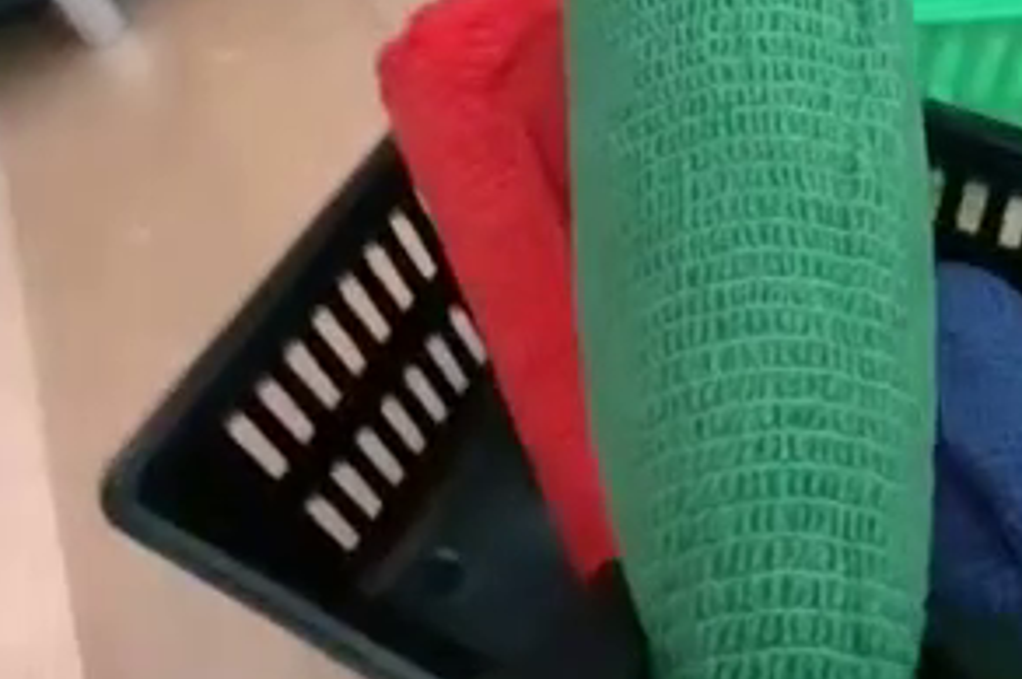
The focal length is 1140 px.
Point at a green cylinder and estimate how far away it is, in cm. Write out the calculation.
Pixel: (747, 299)
Edges: (580, 301), (933, 286)
Size in the image = √((933 − 580)² + (301 − 286)²) = 353 px
Real size ≈ 3.0 cm
Distance from the camera = focal length × real size / size in the image = 1140 × 3.0 / 353 = 9.7 cm
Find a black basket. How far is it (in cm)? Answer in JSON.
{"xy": [271, 439], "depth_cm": 17.7}
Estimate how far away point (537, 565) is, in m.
0.198
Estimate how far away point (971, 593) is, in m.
0.136
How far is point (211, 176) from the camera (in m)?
0.253
